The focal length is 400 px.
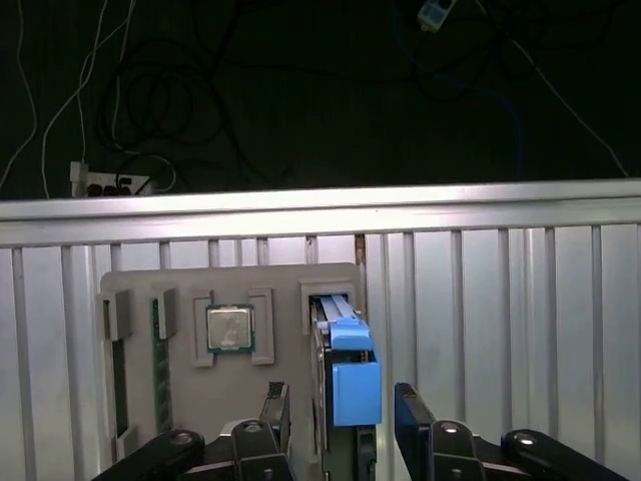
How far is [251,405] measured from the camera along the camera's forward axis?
1.044 feet

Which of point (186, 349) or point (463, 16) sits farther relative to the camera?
point (463, 16)

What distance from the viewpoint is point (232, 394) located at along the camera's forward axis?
1.042 feet

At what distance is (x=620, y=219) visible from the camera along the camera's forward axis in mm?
327

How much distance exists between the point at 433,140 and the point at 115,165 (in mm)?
915

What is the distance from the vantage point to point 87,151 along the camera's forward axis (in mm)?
1130

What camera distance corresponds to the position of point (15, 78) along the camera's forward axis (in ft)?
3.705

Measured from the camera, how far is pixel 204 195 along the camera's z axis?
0.319 m

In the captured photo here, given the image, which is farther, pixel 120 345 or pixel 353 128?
pixel 353 128

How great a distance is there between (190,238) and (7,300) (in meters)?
0.157

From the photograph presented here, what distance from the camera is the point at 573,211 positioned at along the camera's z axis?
0.326 m

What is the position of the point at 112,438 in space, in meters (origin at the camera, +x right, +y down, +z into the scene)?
(-0.157, 0.145, 0.295)

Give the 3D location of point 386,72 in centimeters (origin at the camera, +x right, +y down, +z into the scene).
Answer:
(18.7, -49.4, 112.6)

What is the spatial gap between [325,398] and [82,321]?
0.810 ft

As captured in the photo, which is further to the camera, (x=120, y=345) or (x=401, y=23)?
(x=401, y=23)

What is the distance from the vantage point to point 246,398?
1.043 feet

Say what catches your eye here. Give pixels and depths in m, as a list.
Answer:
- processor chip [229,329]: 0.303 m
- floor [300,89]: 1.122 m
- grey holder tray [286,291]: 0.315 m
- power strip [104,180]: 1.109 m

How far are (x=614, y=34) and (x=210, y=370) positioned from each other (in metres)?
1.441
